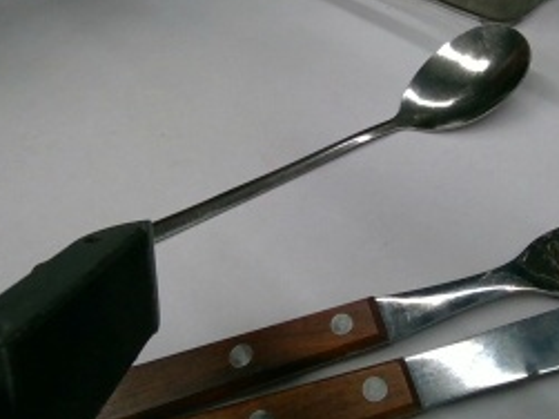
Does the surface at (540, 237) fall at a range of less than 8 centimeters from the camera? No.
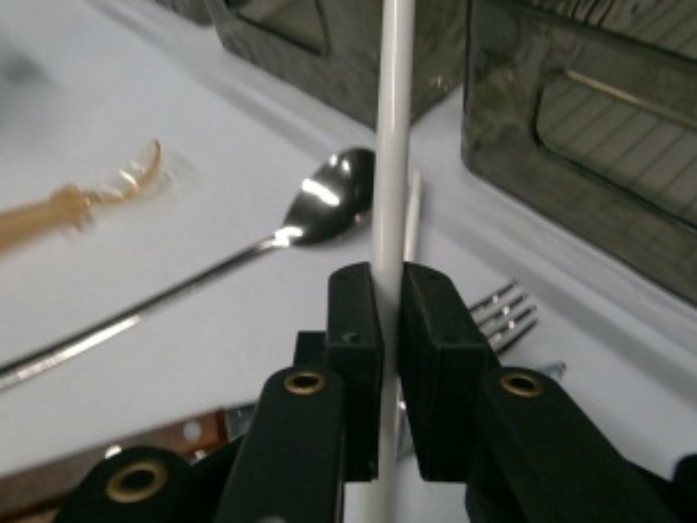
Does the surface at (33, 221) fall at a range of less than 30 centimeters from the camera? Yes.
